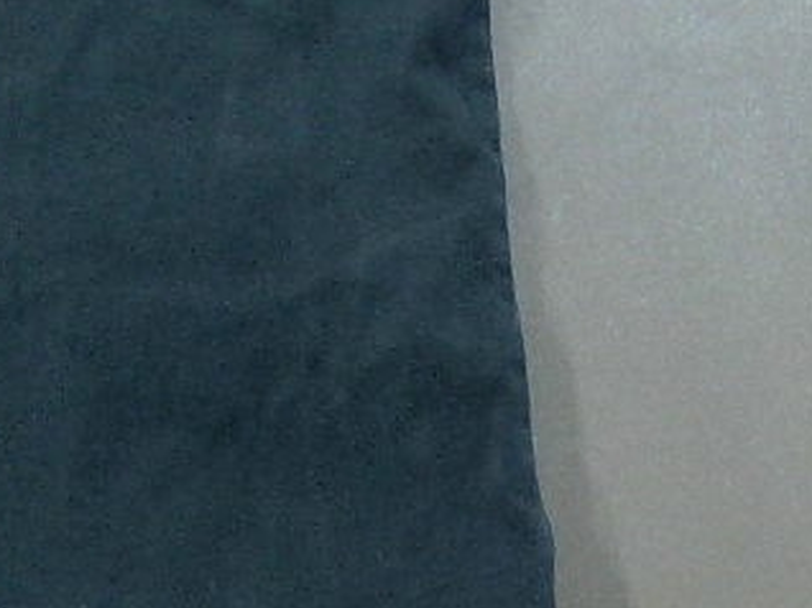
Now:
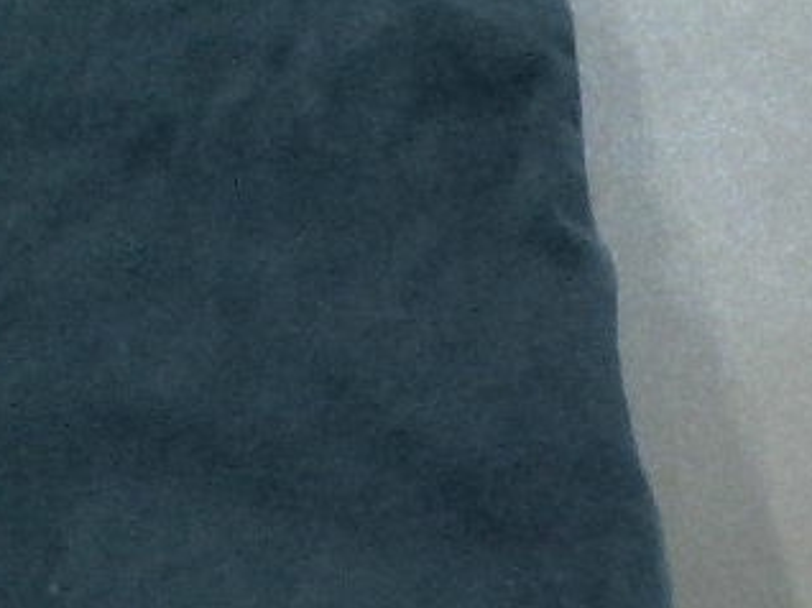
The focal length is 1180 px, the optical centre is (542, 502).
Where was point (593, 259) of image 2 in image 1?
[538, 530]
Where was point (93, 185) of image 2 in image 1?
[187, 460]
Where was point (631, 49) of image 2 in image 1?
[568, 357]
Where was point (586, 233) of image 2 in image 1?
[532, 510]
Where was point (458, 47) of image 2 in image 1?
[444, 364]
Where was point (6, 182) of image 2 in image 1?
[125, 457]
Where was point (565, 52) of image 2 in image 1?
[519, 371]
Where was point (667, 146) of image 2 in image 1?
[593, 432]
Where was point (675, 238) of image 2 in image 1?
[597, 502]
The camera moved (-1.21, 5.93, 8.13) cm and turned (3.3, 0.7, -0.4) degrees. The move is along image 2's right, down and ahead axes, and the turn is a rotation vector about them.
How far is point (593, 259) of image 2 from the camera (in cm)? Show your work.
Match in image 1: (538, 530)
Lens distortion: small
Without the rotation = (538, 530) rotated by (-3.3, -0.7, 0.4) degrees = (523, 598)
Shift in y = 598 - 259 = 339 px
Pixels from centre = 598 - 502 = 96 px
Depth = (focal length · move down - pixels from centre · move ahead) / shift = (1180 · 5.93 - 96 · 8.13) / 339 = (6997.4 - 780.48) / 339 = 6216.92 / 339 = 18.3 cm
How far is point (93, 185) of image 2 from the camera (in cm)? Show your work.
Match in image 1: (187, 460)
Lens distortion: small
Without the rotation = (187, 460) rotated by (-3.3, -0.7, 0.4) degrees = (171, 525)
Shift in y = 525 - 185 = 340 px
Pixels from centre = 525 - 502 = 23 px
Depth = (focal length · move down - pixels from centre · move ahead) / shift = (1180 · 5.93 - 23 · 8.13) / 340 = (6997.4 - 186.99) / 340 = 6810.41 / 340 = 20.0 cm
